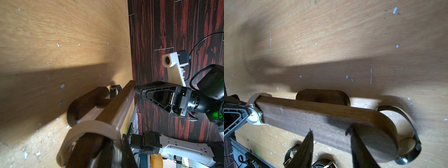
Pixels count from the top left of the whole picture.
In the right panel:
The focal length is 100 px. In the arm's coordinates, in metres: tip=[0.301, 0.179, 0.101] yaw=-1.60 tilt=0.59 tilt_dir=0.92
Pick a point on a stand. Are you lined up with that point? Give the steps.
Stand: at (324, 115)
Spot straight below the gripper: (333, 131)
Error right in the image ≈ -0.009 m
Error up in the image ≈ 0.017 m
Image right, in the arm's axes = (cos(yaw), sin(yaw)) = (cos(-1.60), sin(-1.60)) = (-0.029, -1.000)
Image up, in the arm's axes = (-sin(yaw), cos(yaw)) = (1.000, -0.029)
Move = error right × image right + error up × image up = -0.009 × (-0.029, -1.000) + 0.017 × (1.000, -0.029) = (0.017, 0.009) m
Goal = tip + move = (0.301, 0.179) + (0.017, 0.009) = (0.318, 0.188) m
Distance to move = √(0.017² + 0.009²) = 0.019 m
Lined up (within 0.02 m)? 0.019 < 0.02, so yes
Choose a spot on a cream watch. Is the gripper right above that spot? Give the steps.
Cream watch: at (254, 115)
Spot straight below the gripper: (333, 131)
Error right in the image ≈ -0.153 m
Error up in the image ≈ -0.015 m (measured parallel to the ground, though from here the point appears above the landing spot)
Image right, in the arm's axes = (cos(yaw), sin(yaw)) = (cos(-1.60), sin(-1.60)) = (-0.029, -1.000)
Image up, in the arm's axes = (-sin(yaw), cos(yaw)) = (1.000, -0.029)
Move = error right × image right + error up × image up = -0.153 × (-0.029, -1.000) + (-0.015) × (1.000, -0.029) = (-0.011, 0.153) m
Goal = tip + move = (0.301, 0.179) + (-0.011, 0.153) = (0.290, 0.332) m
Distance to move = √((-0.011)² + 0.153²) = 0.153 m
Lined up (within 0.02 m)? 0.153 ≥ 0.02, so no
